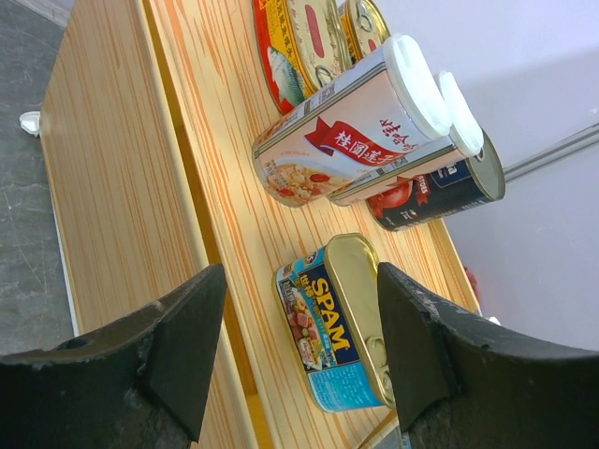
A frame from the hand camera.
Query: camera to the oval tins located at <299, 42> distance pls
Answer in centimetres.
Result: As far as I can tell, the oval tins located at <299, 42> are 28.3 centimetres from the camera.
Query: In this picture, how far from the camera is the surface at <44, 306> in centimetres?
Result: The distance between the lens and the surface at <44, 306> is 40.1 centimetres.
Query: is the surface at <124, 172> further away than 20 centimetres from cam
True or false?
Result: true
